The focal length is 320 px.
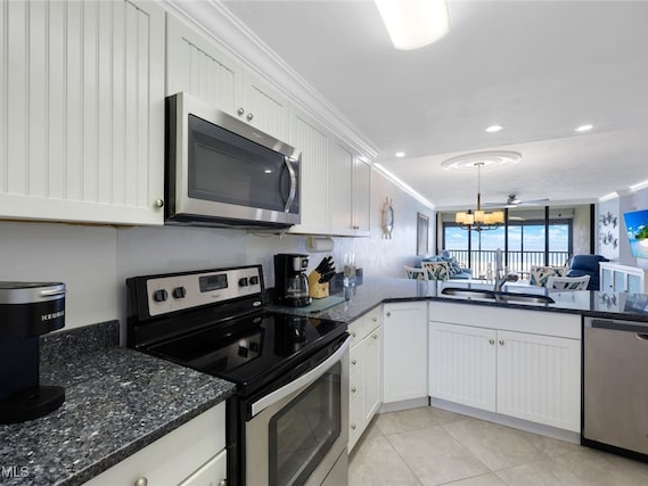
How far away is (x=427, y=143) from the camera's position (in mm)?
2999

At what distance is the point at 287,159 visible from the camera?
1.58 metres

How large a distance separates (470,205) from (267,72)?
8.55 metres

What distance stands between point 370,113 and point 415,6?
1.08 metres

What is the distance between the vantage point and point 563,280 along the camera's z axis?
4173 mm

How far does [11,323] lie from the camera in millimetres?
706

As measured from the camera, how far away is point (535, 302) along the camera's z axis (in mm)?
2366

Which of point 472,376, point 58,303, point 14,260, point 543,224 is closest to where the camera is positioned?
point 58,303

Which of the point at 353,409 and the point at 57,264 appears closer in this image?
the point at 57,264

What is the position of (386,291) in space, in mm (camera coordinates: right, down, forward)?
(508, 399, 2601)

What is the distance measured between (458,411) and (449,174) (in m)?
3.69

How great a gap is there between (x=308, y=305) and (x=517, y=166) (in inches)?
162

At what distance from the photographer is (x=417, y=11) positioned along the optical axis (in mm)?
1240

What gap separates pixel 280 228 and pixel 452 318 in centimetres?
147

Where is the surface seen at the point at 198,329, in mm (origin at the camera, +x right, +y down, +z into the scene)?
(-569, 392, 1424)

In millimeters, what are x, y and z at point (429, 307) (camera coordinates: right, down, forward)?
(796, 489, 2418)

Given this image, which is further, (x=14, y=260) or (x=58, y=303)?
(x=14, y=260)

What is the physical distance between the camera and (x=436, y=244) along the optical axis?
1006 centimetres

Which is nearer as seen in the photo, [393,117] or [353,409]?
[353,409]

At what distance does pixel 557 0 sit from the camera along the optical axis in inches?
50.6

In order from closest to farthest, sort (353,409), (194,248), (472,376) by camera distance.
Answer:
(194,248) < (353,409) < (472,376)

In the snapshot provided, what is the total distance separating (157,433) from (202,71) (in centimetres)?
124

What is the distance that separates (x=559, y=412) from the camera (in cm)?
206
